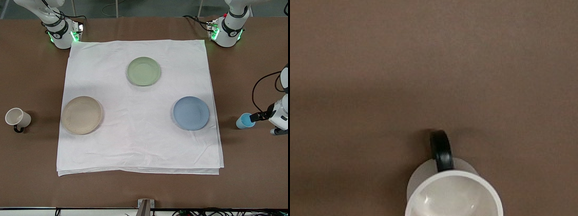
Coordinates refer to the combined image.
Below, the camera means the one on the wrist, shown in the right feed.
Query: What is the depth value of the mug at (453, 211), in centimeters?
Result: 47.0 centimetres.
Query: depth of the point at (455, 121)
[centimeters]
Result: 46.4 centimetres.
Query: hey which is further back, the point at (506, 99) or the point at (441, 159)
Result: The point at (506, 99).
Query: What is the distance between the camera and the point at (325, 73), in centimeters?
Result: 44.6 centimetres.
